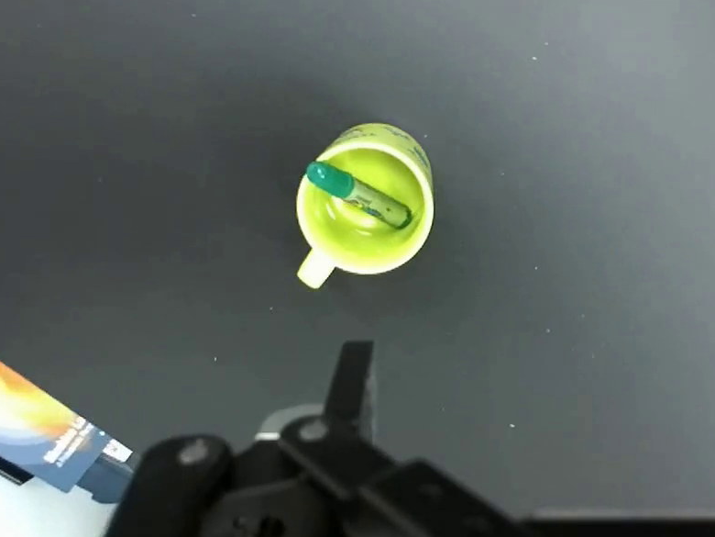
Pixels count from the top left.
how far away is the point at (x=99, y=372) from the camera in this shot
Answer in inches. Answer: Roughly 23.8 in.
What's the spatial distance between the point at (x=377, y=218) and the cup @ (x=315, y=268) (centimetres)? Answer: It's about 5.7 cm.
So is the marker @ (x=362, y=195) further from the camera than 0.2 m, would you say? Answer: Yes.
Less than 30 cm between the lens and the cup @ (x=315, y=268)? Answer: No.
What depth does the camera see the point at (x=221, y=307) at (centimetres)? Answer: That's 57.2 cm.
